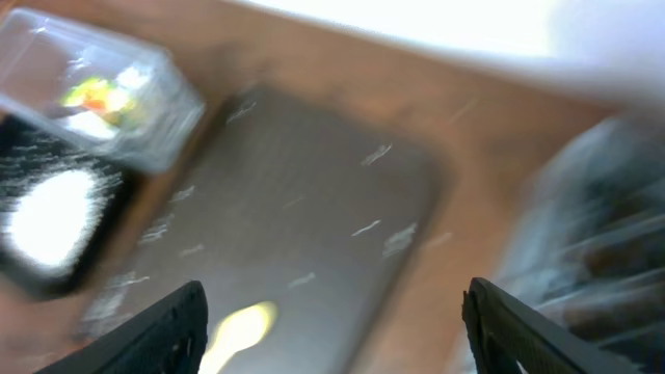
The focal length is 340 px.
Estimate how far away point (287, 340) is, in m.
0.338
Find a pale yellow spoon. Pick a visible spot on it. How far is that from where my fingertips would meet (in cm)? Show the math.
Where the fingertips would meet: pixel (328, 309), depth: about 9.5 cm
Pale yellow spoon: pixel (241, 330), depth: about 34.6 cm
Forward = object depth - fingertip depth = 34.6 - 9.5 = 25.1 cm
Right of the fingertips: about -9.0 cm
Down from the fingertips: about 11.5 cm
Total distance = sqrt(forward^2 + right^2 + down^2) = sqrt(25.1^2 + (-9.0)^2 + 11.5^2) = 29.0 cm
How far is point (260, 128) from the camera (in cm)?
42.8
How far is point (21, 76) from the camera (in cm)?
50.0
